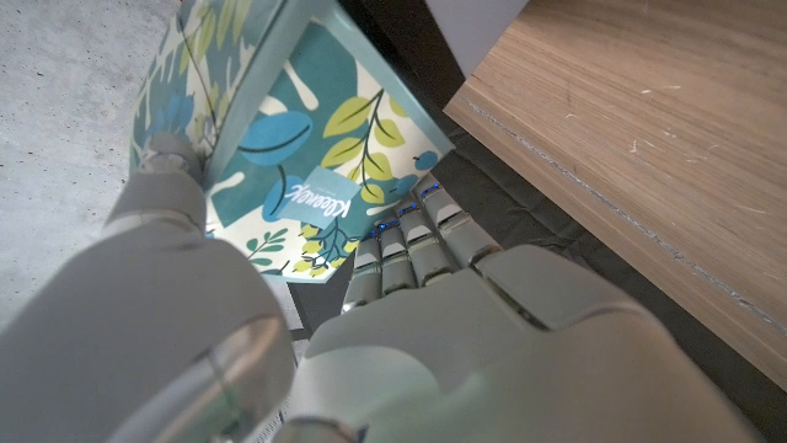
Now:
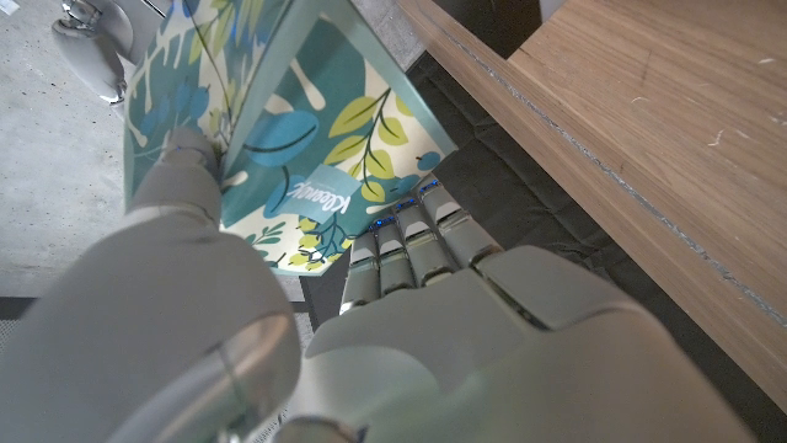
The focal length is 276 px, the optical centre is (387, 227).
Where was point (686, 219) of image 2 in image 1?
[634, 210]
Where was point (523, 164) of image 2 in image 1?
[495, 168]
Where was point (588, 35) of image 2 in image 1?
[520, 66]
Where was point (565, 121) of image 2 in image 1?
[521, 131]
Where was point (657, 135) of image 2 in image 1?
[592, 144]
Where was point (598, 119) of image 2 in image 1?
[546, 131]
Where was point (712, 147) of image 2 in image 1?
[633, 153]
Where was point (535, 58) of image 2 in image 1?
[485, 82]
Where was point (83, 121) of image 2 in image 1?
[62, 183]
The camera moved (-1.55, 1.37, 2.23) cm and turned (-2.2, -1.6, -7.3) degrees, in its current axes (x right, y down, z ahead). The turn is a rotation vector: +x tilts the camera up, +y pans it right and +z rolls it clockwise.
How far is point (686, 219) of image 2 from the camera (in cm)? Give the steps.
In image 1: (634, 210)
Lens distortion: small
Without the rotation = (634, 210) rotated by (2.2, 1.6, 7.3) degrees = (649, 232)
Parallax in x = 649 − 686 = -37 px
Pixels from centre = 649 − 387 = 262 px
Depth = (focal length × move right − pixels from centre × move ahead) / parallax = (276 × (-1.55) − 262 × 2.23) / (-37) = (-427.8 − 584.26) / (-37) = -1012.06 / (-37) = 27.4 cm
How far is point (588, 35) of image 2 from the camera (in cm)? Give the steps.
In image 1: (520, 66)
Lens distortion: small, but non-square pixels can throw off triangulation
Depth by eye ≈ 21.8 cm
